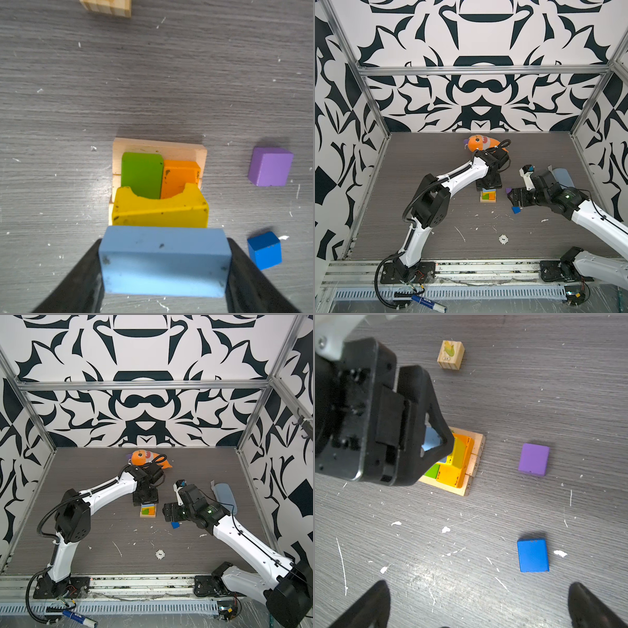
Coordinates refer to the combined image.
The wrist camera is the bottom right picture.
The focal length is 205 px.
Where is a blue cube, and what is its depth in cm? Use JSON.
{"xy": [533, 556], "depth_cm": 21.5}
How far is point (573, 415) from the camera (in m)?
0.237
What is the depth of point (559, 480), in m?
0.231
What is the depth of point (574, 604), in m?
0.088
